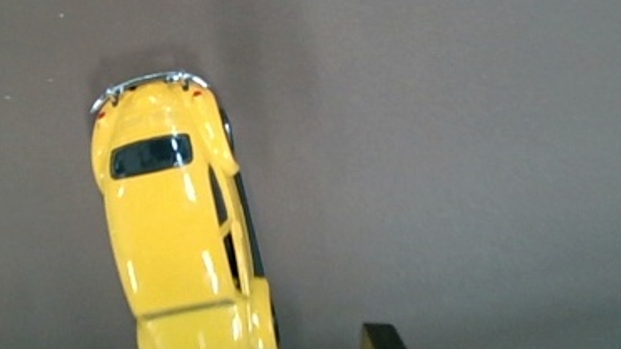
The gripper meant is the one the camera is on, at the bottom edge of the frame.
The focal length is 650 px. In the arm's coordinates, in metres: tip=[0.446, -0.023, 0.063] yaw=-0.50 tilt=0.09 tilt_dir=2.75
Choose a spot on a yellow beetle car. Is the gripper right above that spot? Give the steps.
Yellow beetle car: pixel (166, 166)
Going straight down, the gripper lands at: (192, 285)
Offset right in the image ~ -0.008 m
Offset up in the image ~ 0.037 m
Image right, in the arm's axes = (cos(yaw), sin(yaw)) = (cos(-0.50), sin(-0.50)) = (0.878, -0.479)
Image up, in the arm's axes = (-sin(yaw), cos(yaw)) = (0.479, 0.878)
Move = offset right * image right + offset up * image up = -0.008 * (0.878, -0.479) + 0.037 * (0.479, 0.878) = (0.011, 0.036) m
New position = tip + move = (0.446, -0.023) + (0.011, 0.036) = (0.457, 0.013) m
Length of the move = sqrt(0.011**2 + 0.036**2) = 0.038 m
Lined up (within 0.02 m)? 0.038 >= 0.02, so no
